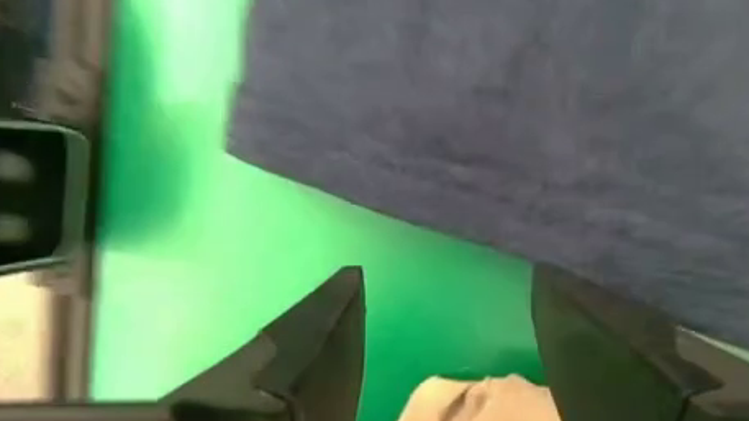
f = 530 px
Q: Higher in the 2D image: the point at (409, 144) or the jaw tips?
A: In the 2D image, the point at (409, 144) appears higher than the jaw tips.
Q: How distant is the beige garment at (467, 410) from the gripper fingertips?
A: Looks like 0.05 meters.
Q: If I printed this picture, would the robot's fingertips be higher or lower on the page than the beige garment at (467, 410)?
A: In the picture, the robot's fingertips appear higher than the beige garment at (467, 410).
